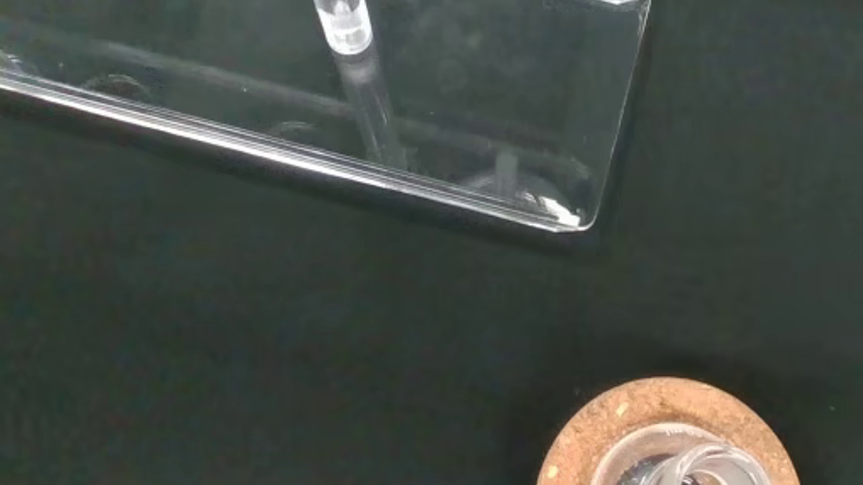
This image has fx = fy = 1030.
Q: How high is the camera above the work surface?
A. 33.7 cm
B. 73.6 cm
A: A
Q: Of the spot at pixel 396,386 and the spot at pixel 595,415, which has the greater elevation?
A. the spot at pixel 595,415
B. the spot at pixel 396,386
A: A
